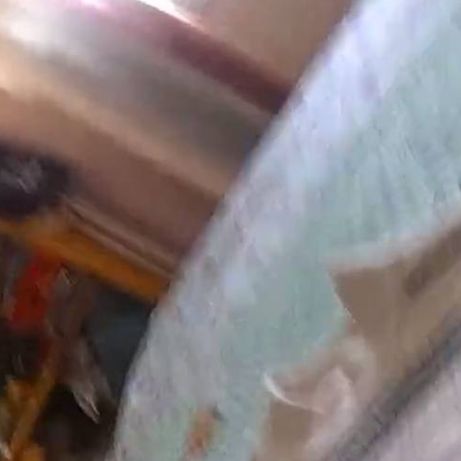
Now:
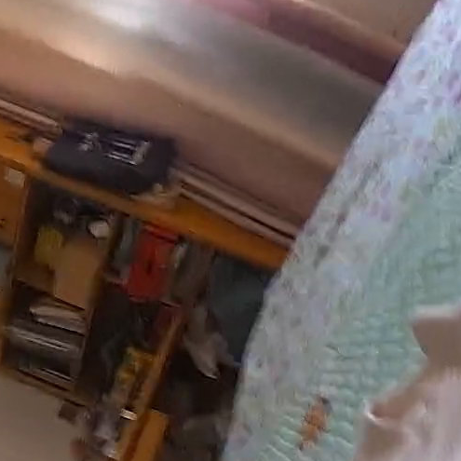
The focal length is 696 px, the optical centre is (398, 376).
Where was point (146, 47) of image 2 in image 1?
[51, 67]
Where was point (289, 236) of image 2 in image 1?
[171, 268]
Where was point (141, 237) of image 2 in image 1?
[26, 264]
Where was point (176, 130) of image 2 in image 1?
[70, 155]
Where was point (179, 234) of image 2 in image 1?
[63, 262]
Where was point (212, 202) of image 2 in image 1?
[101, 232]
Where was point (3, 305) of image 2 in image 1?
out of view
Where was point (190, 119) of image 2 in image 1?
[84, 145]
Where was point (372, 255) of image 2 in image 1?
[271, 258]
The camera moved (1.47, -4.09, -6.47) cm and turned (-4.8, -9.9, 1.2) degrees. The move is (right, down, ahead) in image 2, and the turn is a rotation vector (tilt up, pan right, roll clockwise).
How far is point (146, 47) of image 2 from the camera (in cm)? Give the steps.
Same point in image 1: (51, 67)
Lens distortion: too large to triangulate
Depth ≈ 201.6 cm
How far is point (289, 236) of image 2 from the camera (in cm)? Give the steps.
Same point in image 1: (171, 268)
Lens distortion: too large to triangulate
Depth ≈ 230.2 cm
